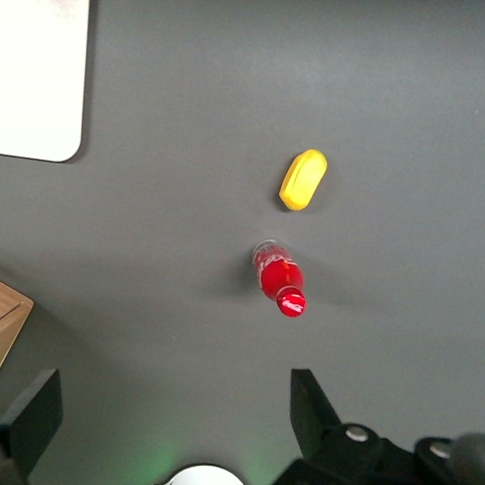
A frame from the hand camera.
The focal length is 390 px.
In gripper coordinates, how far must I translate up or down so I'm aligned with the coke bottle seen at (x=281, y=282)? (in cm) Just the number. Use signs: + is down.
2.6

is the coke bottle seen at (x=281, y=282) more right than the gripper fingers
yep

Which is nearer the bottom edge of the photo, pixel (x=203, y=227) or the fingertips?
the fingertips

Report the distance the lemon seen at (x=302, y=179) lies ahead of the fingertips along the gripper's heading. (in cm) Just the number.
36.3

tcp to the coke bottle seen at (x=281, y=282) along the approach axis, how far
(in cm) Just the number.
27.8

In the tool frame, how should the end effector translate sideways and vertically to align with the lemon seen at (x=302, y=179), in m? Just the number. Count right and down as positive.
(0.146, -0.090)

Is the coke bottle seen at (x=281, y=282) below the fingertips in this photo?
nope

